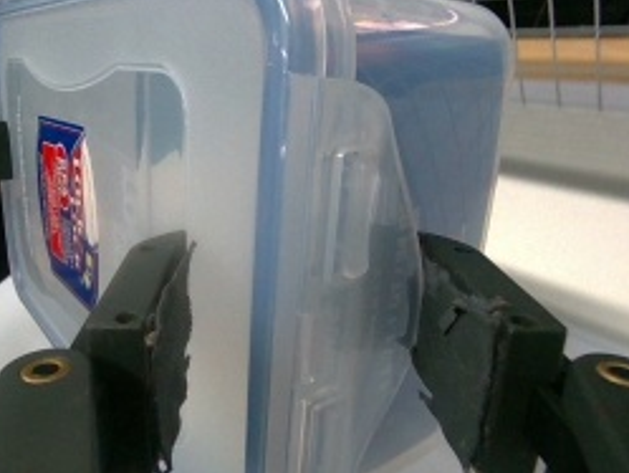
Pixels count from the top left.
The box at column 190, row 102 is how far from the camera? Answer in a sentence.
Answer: The box at column 190, row 102 has a depth from the camera of 0.100 m.
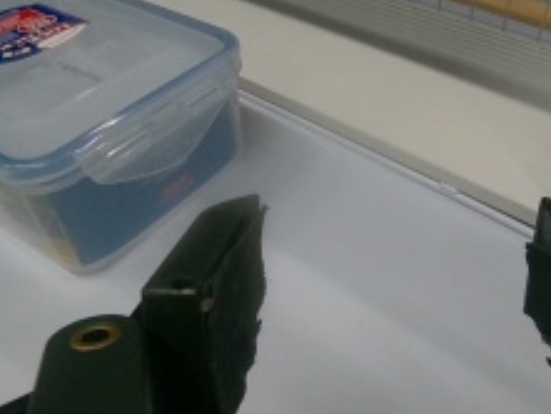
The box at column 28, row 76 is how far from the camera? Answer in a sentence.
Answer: The box at column 28, row 76 has a depth from the camera of 0.251 m.
